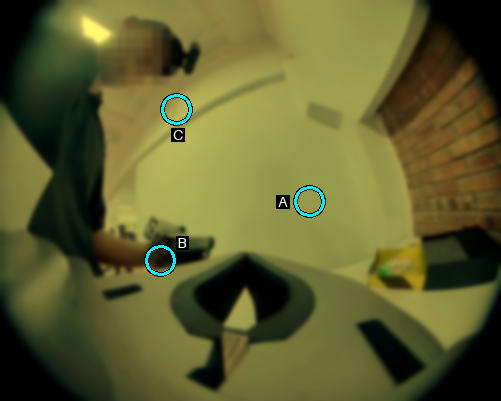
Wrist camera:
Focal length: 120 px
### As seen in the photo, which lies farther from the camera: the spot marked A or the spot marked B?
The spot marked A

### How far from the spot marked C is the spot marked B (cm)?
Approximately 165.4 cm

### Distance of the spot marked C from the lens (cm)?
Approximately 111.3 cm

